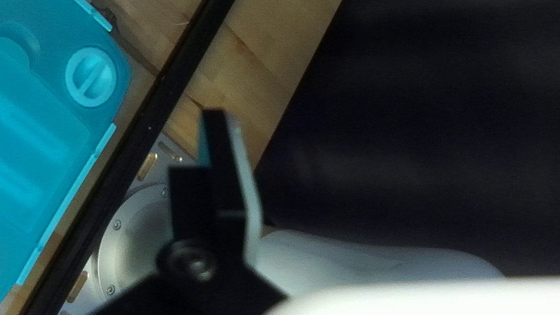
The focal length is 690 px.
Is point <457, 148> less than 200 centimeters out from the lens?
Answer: Yep.
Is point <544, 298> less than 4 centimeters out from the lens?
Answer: Nope.
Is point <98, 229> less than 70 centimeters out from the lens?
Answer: Yep.
